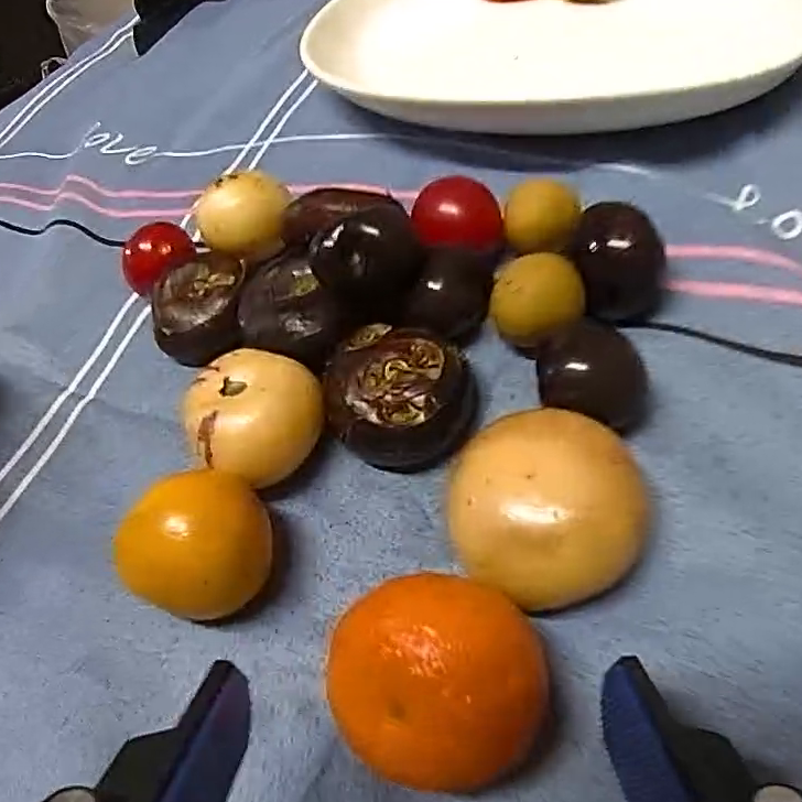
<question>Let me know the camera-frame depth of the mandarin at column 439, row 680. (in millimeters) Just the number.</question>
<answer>118</answer>
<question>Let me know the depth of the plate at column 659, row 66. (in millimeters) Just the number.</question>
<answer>248</answer>
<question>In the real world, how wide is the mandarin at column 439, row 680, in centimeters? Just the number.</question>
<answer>4.5</answer>
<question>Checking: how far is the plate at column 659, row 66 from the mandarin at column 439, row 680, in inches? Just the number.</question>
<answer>11.1</answer>
